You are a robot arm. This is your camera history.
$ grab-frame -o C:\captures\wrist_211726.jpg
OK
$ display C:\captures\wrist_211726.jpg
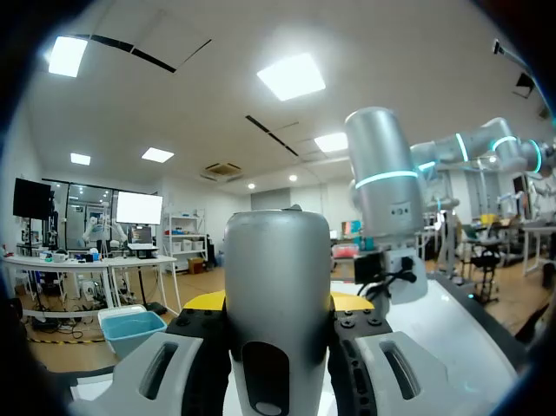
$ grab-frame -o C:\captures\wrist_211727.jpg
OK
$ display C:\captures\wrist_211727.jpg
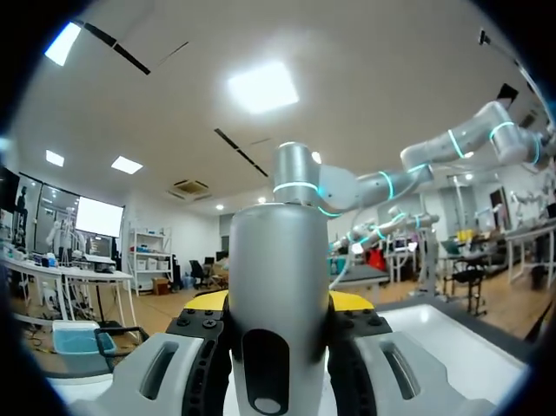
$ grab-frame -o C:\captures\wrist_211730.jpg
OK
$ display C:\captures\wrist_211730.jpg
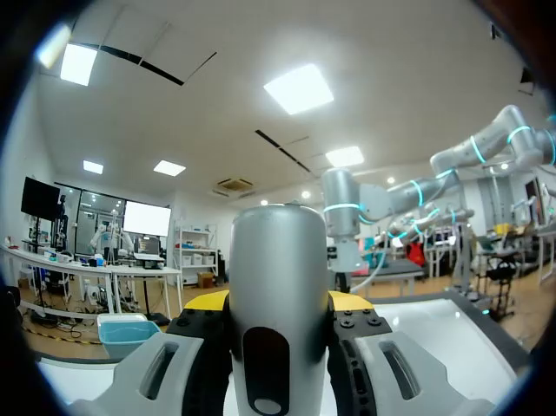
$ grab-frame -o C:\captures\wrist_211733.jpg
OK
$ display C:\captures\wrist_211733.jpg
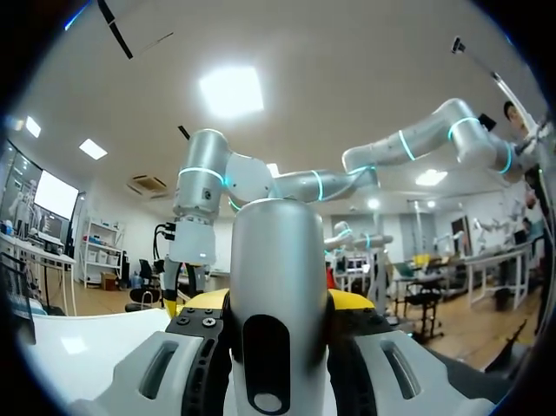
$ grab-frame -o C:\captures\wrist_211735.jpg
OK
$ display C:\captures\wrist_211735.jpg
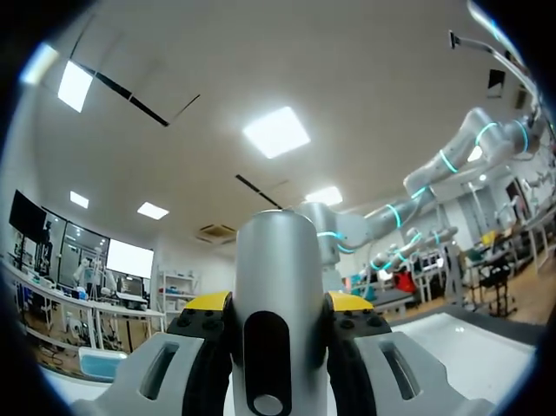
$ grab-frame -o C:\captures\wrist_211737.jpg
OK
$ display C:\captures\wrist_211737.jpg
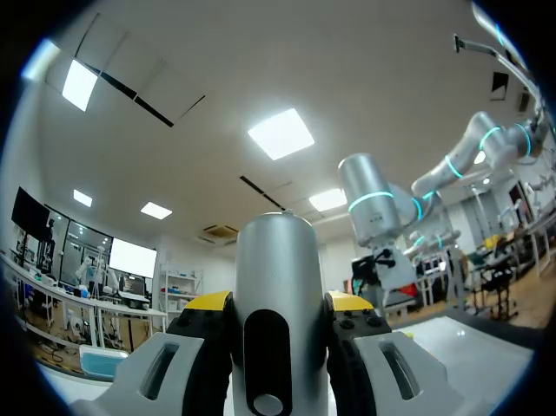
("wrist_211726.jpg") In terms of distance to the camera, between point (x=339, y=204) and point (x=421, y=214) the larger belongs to point (x=339, y=204).
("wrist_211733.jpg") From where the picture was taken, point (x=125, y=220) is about 12 feet away.
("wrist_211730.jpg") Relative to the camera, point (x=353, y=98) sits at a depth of 6 feet.
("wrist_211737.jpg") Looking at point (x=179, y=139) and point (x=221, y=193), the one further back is point (x=221, y=193).
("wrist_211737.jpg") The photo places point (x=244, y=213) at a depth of 12 feet.
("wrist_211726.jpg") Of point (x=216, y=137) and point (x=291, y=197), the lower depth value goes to point (x=216, y=137).
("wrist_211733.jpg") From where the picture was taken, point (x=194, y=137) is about 1 foot away.
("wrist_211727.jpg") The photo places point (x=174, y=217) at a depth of 15 feet.
